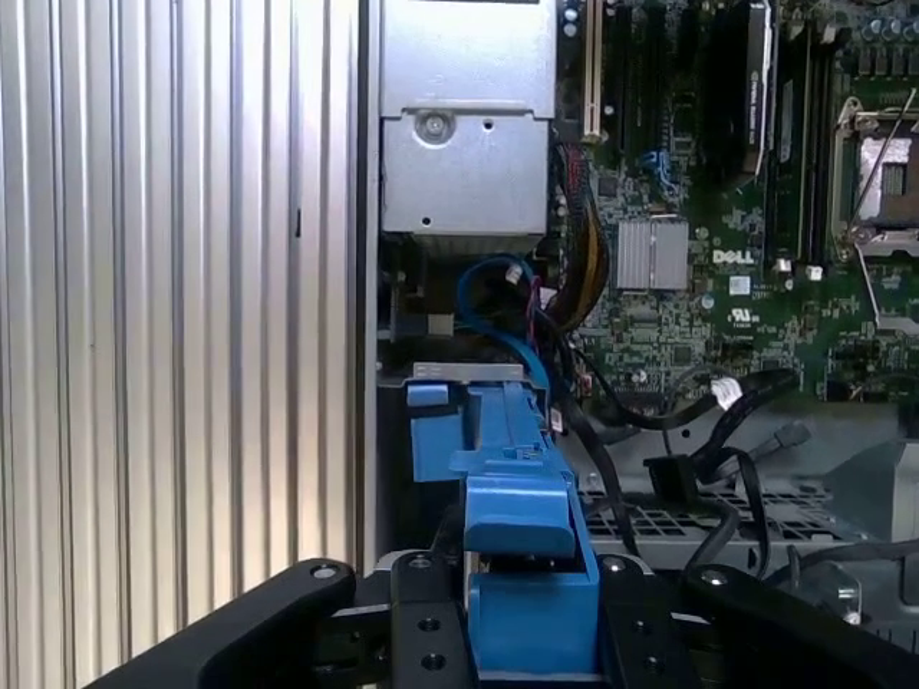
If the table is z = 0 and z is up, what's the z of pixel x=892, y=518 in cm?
10.9 centimetres
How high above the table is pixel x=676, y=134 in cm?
3.2 centimetres
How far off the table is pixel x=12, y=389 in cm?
0.0 centimetres
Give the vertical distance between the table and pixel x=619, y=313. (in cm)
3.1 centimetres
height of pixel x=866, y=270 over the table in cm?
3.2 centimetres
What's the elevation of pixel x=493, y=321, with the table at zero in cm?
9.6 centimetres
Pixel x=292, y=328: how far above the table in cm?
0.0 centimetres
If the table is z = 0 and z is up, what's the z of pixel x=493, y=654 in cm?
28.9 centimetres
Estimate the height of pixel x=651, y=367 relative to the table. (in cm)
2.9 centimetres
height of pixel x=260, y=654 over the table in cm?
30.2 centimetres
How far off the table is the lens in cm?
38.8 centimetres
